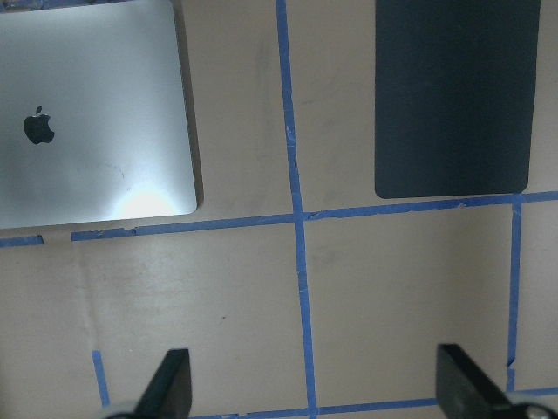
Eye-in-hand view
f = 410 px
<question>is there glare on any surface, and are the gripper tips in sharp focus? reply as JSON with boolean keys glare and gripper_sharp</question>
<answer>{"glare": true, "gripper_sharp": false}</answer>
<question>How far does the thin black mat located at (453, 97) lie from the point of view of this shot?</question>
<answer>41.6 centimeters</answer>
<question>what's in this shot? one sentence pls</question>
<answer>A tan tabletop marked into a grid with blue tape, with a closed silver Apple laptop at upper left, a flat black rectangular item at upper right, and dark gripper tips at the bottom edge.</answer>
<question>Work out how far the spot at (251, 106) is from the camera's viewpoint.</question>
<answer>41.9 centimeters</answer>
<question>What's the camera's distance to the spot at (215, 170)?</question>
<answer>43.2 centimeters</answer>
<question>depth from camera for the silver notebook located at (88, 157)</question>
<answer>42.3 centimeters</answer>
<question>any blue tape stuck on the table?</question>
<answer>Yes, blue tape lines.</answer>
